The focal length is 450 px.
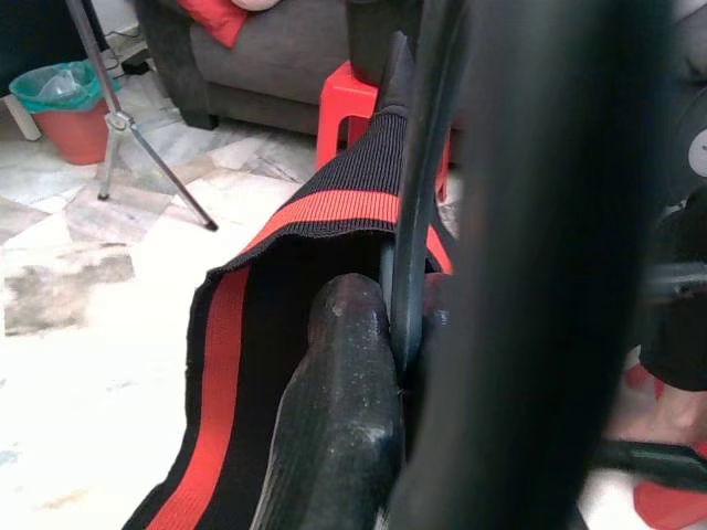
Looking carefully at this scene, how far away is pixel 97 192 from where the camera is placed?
1349 mm

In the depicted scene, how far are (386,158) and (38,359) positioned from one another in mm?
1099

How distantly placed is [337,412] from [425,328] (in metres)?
0.021

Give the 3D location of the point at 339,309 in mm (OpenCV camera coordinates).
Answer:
(-2, 8, 73)

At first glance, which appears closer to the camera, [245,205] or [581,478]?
[581,478]

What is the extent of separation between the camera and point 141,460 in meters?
0.814

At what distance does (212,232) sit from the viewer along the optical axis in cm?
122.9

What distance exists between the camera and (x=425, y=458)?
0.226 ft

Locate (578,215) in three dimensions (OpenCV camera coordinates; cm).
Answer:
(2.5, -0.5, 5.0)

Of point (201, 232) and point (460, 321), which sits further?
point (201, 232)

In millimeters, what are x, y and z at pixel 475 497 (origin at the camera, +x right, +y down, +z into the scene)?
(17, 32, 61)

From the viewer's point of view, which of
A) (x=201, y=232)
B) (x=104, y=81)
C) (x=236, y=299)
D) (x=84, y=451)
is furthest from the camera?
(x=201, y=232)

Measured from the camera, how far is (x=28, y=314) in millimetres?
1033

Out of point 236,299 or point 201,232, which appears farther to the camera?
point 201,232

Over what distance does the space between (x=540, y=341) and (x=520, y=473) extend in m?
0.018

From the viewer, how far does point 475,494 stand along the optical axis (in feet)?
0.199

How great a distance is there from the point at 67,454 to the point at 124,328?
0.913 ft

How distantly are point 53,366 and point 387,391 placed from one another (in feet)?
3.609

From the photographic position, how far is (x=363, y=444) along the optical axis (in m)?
0.064

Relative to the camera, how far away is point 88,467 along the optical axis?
80.5 cm

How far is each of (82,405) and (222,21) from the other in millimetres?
1072

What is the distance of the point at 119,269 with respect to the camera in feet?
3.710

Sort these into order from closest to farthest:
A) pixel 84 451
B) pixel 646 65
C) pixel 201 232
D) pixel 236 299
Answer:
pixel 646 65
pixel 236 299
pixel 84 451
pixel 201 232
